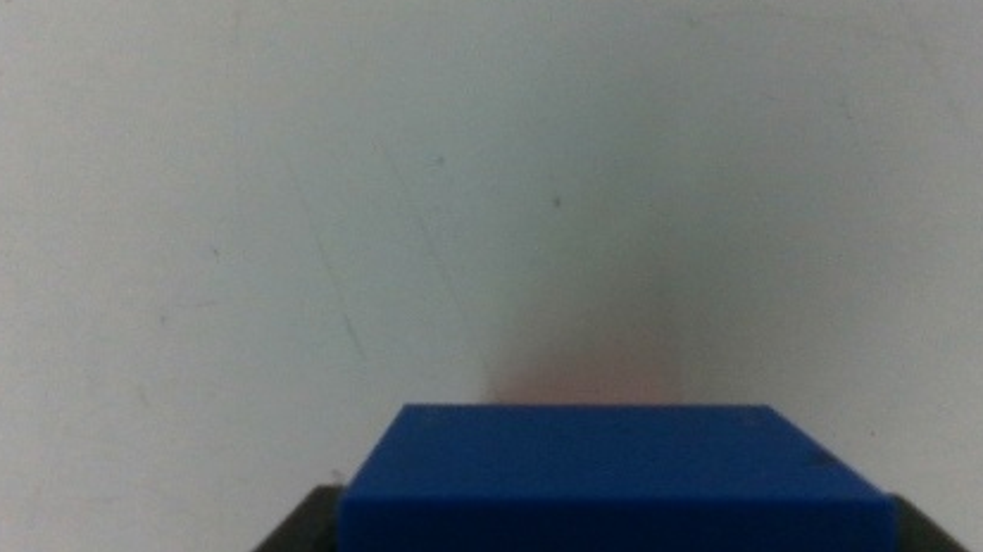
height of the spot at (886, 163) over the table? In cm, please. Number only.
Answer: 0.0
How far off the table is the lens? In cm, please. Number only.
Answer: 25.1
